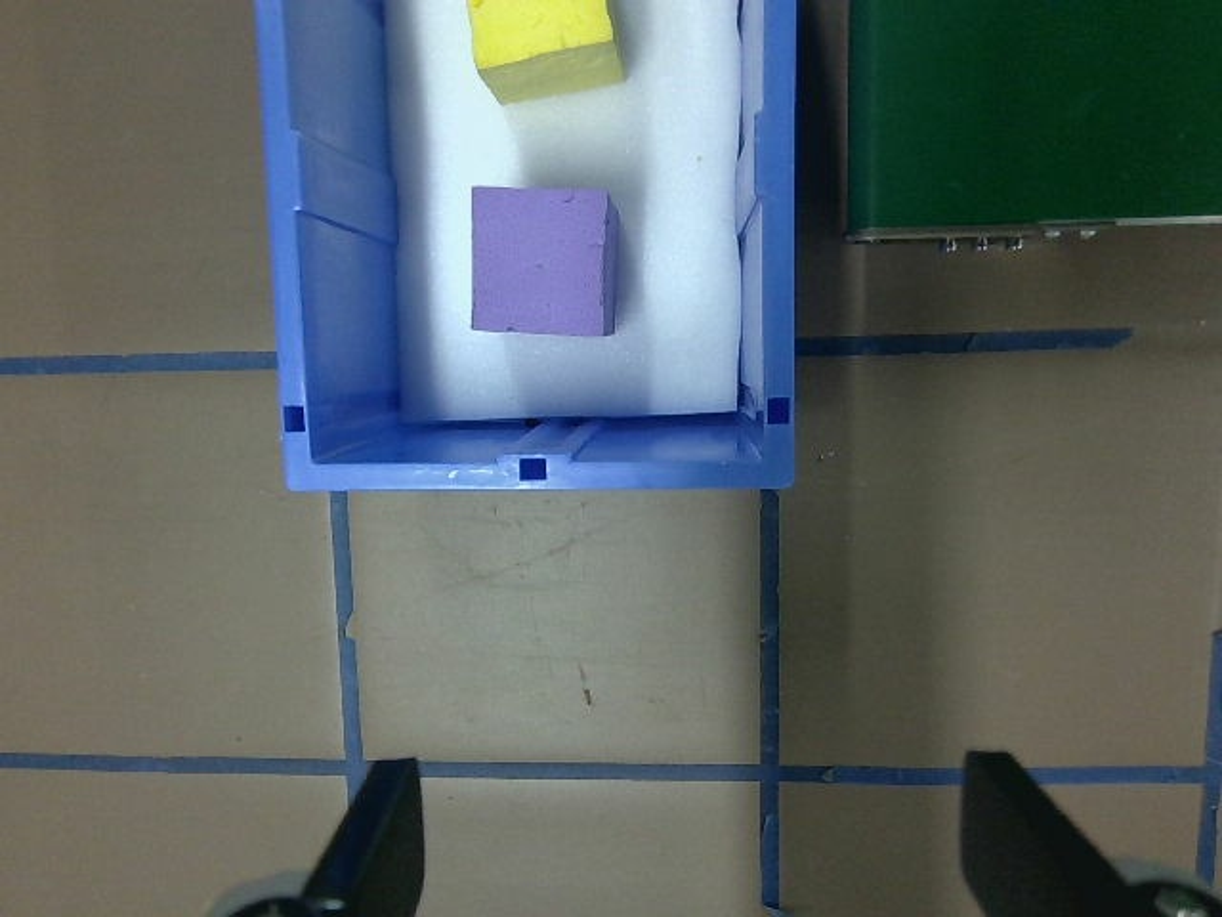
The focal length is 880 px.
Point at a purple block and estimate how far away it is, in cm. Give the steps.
Location: (545, 260)
Edge pixels: (545, 190), (545, 335)
Span in pixels = 335 − 190 = 145 px
Actual span ≈ 6.3 cm
Depth = focal length × actual span / span in pixels = 880 × 6.3 / 145 = 38.2 cm
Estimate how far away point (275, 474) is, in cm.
50.1
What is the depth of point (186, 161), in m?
0.48
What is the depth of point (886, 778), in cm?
49.3
